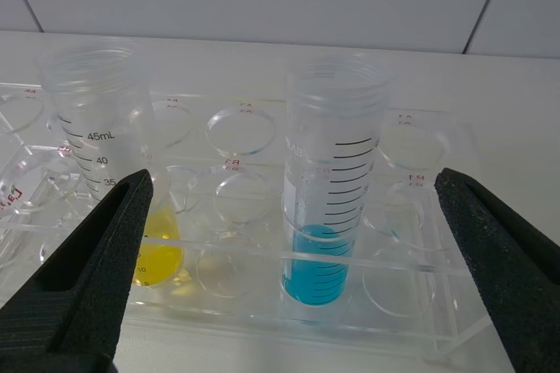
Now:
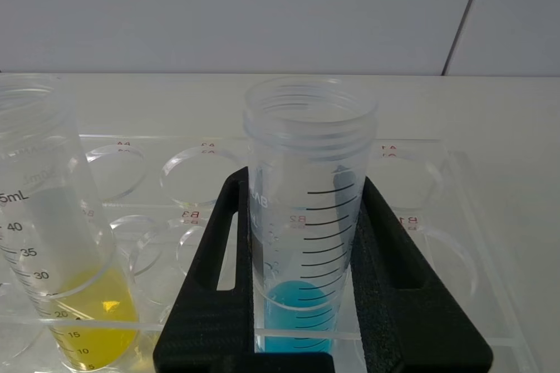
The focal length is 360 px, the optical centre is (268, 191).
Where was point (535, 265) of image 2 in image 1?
hidden
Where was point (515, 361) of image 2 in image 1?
hidden
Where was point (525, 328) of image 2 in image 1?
hidden
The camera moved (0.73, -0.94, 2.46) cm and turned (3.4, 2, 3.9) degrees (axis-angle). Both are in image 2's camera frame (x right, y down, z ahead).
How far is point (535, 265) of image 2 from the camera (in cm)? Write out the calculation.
In image 1: hidden, so can't triangulate
Depth ≈ 19.1 cm
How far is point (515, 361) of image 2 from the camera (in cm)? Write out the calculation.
In image 1: hidden, so can't triangulate
Depth ≈ 15.8 cm
